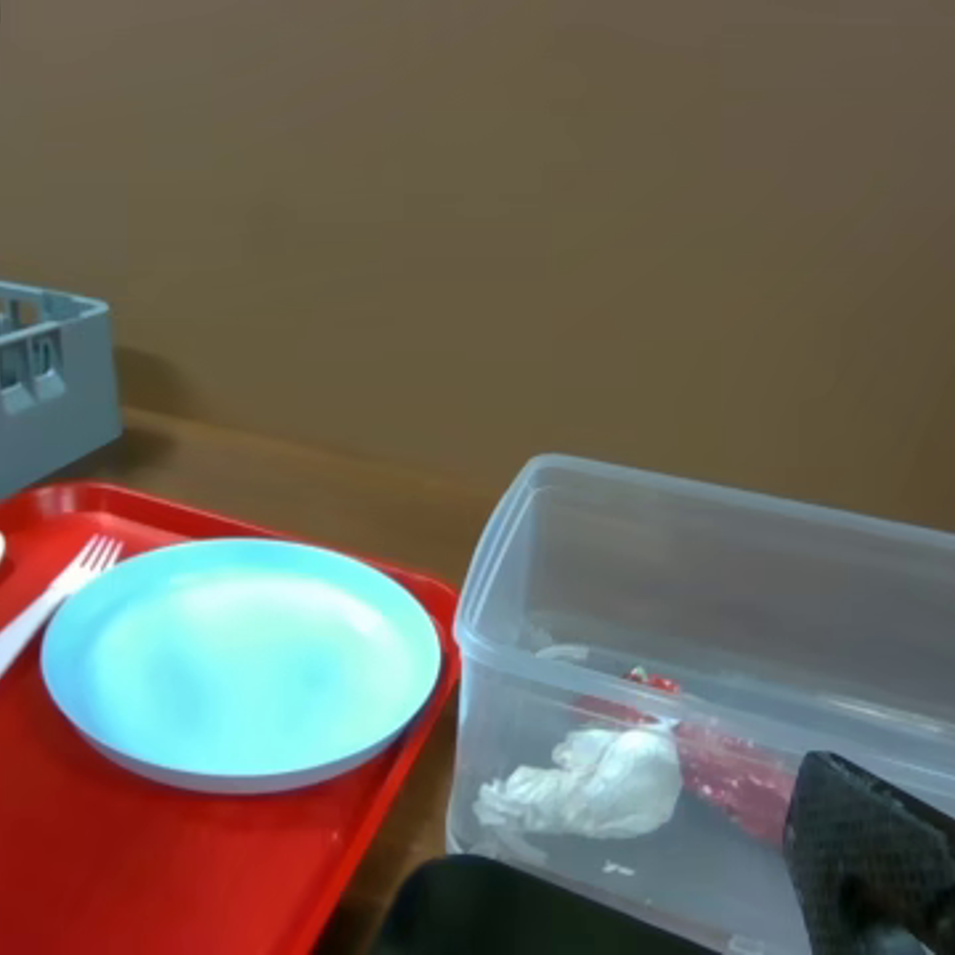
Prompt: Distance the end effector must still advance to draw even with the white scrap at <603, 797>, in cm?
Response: 14.0

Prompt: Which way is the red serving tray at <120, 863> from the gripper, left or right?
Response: left

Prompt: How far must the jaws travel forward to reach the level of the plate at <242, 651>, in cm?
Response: 27.7

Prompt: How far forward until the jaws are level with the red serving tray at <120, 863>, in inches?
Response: 5.9

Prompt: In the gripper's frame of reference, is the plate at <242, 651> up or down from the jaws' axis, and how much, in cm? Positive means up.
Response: -18.4

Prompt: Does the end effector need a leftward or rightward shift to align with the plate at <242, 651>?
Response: left

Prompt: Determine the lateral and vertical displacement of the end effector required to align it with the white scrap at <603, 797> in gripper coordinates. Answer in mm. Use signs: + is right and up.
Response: [74, -141]

